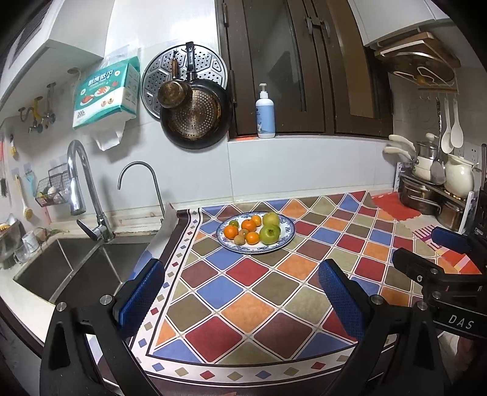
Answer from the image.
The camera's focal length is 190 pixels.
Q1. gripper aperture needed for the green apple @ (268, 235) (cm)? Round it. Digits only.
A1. 5

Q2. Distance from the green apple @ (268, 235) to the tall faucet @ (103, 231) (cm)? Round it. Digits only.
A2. 57

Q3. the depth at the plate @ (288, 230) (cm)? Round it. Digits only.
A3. 50

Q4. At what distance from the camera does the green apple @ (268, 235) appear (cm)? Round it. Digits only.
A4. 44

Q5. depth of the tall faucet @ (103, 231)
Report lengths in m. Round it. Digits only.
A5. 0.54

